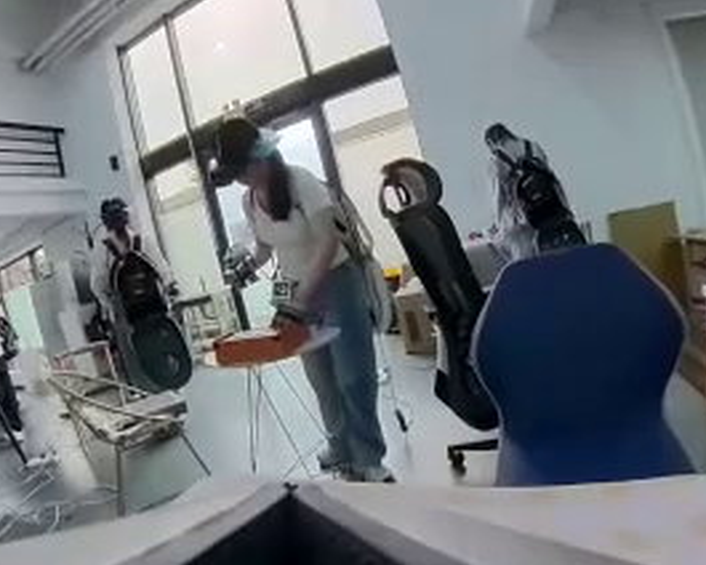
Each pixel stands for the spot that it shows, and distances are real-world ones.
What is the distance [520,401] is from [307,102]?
373.1 cm

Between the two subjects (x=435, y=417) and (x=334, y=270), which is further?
(x=435, y=417)

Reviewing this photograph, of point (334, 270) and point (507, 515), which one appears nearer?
point (507, 515)

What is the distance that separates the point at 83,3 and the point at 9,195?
8.100 ft

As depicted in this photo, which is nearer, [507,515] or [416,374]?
[507,515]

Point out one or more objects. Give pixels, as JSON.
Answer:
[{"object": "cloth", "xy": [659, 539]}]

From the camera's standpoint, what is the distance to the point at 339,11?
3601 mm

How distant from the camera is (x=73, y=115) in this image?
4378 millimetres

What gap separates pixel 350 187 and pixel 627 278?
3368 millimetres

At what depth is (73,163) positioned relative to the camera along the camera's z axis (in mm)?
4495

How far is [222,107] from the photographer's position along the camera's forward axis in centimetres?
413.6

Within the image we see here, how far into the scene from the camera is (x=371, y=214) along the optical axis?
3.935 metres

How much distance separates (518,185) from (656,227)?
1482mm

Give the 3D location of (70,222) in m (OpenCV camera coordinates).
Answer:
(-3.857, -0.843, 4.695)

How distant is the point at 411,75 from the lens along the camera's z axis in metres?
3.341

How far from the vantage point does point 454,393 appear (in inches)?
46.61

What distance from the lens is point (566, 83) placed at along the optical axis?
2.921 meters

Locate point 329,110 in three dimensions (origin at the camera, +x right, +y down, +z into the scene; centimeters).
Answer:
(-21.4, -172.7, 385.7)
